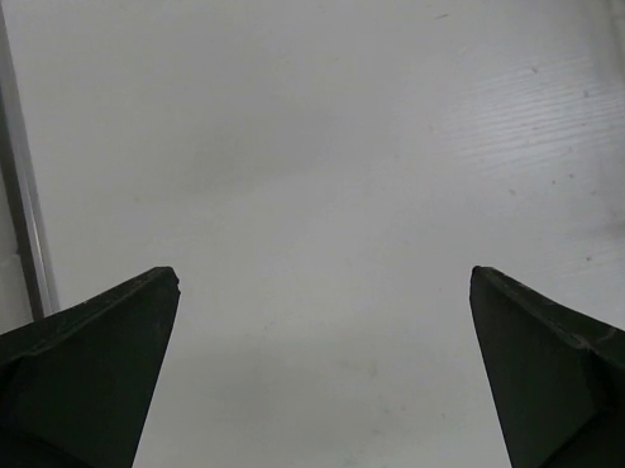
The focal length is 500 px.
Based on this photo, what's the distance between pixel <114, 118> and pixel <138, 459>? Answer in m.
about 0.311 m
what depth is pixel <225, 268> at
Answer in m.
about 0.430 m
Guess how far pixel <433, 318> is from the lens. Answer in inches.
about 15.1 in
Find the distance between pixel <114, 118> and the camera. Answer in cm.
about 45.5 cm
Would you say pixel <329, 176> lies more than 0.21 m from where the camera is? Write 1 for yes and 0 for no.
1
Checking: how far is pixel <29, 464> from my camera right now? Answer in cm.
about 8.5 cm
